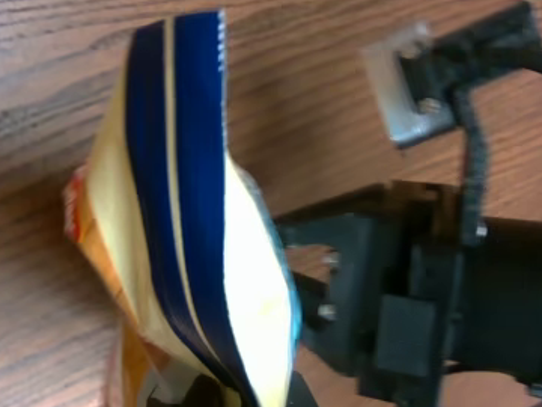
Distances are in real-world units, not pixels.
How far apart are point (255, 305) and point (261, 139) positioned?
205 mm

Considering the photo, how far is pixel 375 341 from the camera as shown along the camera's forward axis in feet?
0.566

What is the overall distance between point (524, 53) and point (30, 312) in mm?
214

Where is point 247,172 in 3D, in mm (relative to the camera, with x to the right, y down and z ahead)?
(-13, -17, 270)

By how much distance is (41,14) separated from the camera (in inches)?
7.58

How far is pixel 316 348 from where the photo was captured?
0.629 ft

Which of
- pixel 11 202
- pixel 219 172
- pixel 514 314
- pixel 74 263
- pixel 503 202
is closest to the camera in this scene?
pixel 219 172

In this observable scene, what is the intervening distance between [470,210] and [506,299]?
32 mm

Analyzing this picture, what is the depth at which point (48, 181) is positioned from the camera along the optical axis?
0.204 m

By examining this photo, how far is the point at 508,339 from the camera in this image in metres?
0.171

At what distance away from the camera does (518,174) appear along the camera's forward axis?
46.2 cm

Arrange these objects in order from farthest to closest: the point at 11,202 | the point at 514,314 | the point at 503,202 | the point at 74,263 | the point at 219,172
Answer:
the point at 503,202 > the point at 74,263 > the point at 11,202 > the point at 514,314 > the point at 219,172

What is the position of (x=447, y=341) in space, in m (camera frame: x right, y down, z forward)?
(0.057, 0.045, 0.160)

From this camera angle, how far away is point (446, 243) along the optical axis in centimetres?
16.1

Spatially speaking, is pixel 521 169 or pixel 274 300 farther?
pixel 521 169

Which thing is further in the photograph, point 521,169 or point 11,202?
point 521,169

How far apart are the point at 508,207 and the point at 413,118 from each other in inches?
13.27

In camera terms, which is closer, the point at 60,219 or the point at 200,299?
the point at 200,299

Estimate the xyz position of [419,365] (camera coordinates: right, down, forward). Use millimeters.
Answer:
(48, 53, 161)

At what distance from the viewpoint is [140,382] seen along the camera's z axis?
9.8 centimetres

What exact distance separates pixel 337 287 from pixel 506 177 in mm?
328

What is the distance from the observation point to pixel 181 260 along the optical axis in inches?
2.75

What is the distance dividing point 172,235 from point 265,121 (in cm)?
20.8
